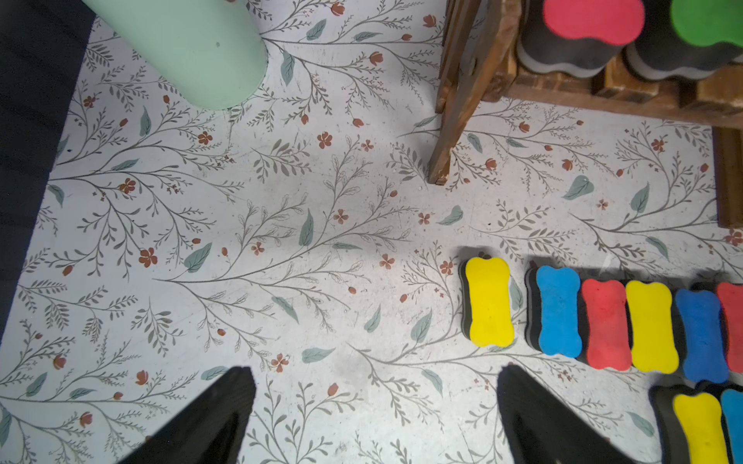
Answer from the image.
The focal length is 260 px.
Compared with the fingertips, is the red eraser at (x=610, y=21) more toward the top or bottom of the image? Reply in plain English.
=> The red eraser at (x=610, y=21) is closer to the top edge than the fingertips.
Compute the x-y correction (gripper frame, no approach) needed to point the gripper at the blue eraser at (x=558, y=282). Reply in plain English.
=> Move 16.4 centimetres to the right and 5.2 centimetres down.
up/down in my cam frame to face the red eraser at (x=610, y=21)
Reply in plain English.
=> Shift up.
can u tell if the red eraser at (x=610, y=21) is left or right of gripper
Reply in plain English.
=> The red eraser at (x=610, y=21)? right.
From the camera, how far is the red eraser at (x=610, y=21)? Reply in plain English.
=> It's about 9.8 centimetres away.
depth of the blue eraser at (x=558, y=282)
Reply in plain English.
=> About 22.8 centimetres from the camera.
